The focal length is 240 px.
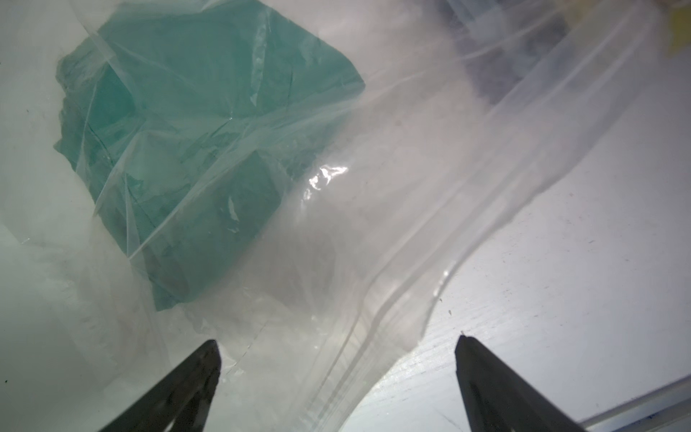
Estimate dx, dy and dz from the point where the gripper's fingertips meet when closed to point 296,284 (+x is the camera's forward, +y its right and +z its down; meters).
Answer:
(0.134, -0.043, 0.013)

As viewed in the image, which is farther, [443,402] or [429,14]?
[429,14]

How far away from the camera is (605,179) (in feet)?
0.71

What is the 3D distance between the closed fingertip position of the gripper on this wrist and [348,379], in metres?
0.15

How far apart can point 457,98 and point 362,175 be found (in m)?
0.12

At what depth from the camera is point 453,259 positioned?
219 mm

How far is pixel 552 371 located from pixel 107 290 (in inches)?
16.53

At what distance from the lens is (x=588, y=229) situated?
0.21m

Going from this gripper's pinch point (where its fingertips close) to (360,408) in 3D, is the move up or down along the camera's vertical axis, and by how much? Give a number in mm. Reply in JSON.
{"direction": "down", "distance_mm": 108}

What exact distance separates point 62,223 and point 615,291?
1.779 feet

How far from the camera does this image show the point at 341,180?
238 millimetres

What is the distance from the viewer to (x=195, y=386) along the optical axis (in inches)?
3.10

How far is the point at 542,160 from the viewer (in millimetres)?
224

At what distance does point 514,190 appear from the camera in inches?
8.77

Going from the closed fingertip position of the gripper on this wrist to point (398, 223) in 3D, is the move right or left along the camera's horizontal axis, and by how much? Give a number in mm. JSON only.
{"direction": "right", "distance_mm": 53}

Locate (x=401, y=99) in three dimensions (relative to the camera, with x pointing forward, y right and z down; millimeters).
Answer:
(244, 60, -108)

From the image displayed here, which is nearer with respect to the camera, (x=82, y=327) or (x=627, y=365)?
(x=627, y=365)

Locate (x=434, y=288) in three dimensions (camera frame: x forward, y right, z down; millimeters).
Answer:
(218, 83, 64)

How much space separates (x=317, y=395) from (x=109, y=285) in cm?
23.4

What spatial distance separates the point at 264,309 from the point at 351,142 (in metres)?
0.17

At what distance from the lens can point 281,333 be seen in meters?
0.22

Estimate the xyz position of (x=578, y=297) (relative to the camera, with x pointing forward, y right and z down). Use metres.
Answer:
(0.206, 0.202, 0.067)

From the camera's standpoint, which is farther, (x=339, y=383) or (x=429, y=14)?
(x=429, y=14)

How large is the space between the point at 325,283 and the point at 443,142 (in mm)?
170

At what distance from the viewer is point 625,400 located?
0.19 m
